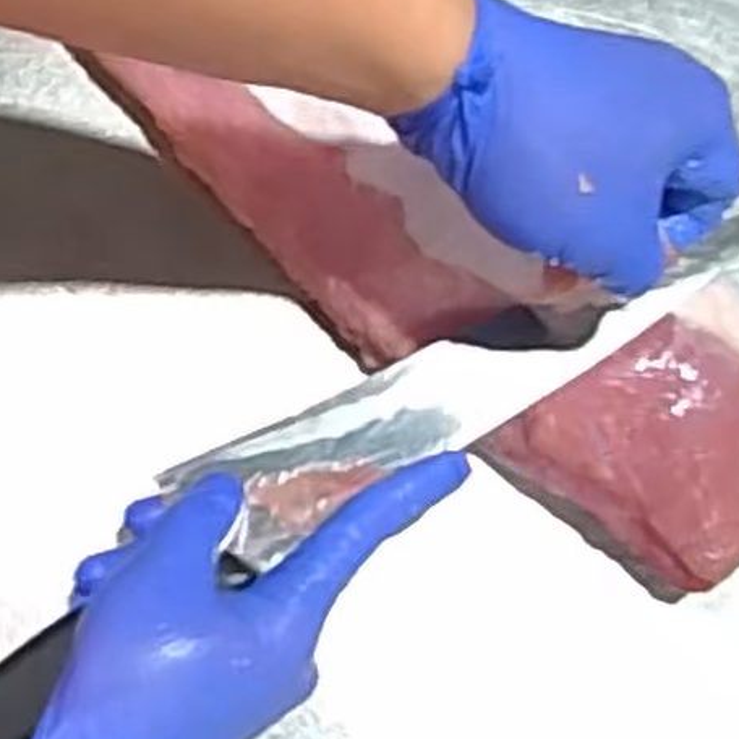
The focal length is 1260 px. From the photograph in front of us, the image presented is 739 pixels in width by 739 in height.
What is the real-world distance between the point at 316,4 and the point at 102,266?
8.76 inches

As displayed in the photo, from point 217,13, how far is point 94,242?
212 mm

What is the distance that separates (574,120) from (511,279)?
9.6 cm

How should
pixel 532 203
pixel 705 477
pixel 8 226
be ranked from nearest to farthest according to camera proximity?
pixel 532 203 < pixel 705 477 < pixel 8 226

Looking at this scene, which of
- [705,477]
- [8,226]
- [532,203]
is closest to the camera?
[532,203]

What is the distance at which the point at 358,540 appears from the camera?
0.425 m

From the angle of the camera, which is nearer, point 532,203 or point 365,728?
point 532,203

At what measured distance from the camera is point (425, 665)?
487mm

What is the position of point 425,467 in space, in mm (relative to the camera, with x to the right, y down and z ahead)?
(19, 34, 440)

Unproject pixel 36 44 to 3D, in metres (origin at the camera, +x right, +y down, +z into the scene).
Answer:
(-0.143, -0.139, 0.530)

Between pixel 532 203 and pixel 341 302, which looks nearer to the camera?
pixel 532 203

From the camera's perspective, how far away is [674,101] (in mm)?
392

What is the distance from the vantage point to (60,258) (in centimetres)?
51.7

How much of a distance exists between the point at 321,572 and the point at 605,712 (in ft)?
0.460

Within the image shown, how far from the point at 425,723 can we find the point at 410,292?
0.162 meters

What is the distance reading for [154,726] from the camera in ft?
1.294

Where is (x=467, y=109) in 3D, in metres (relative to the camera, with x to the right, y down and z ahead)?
(0.027, -0.072, 0.351)

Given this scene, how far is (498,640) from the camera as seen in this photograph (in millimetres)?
489

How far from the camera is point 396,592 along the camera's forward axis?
1.609 feet

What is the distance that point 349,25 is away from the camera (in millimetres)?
330

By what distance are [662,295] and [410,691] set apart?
0.175 metres

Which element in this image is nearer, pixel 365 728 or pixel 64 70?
pixel 365 728

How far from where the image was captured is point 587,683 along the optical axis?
0.490 metres
